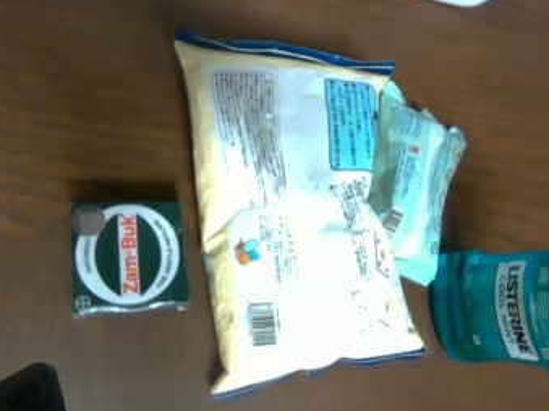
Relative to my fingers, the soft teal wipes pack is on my right.
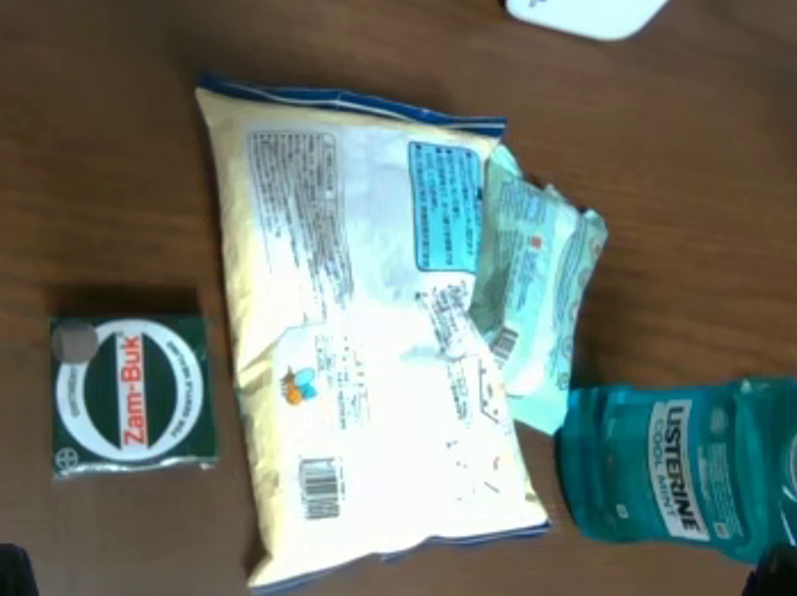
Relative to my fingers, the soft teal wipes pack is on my right.
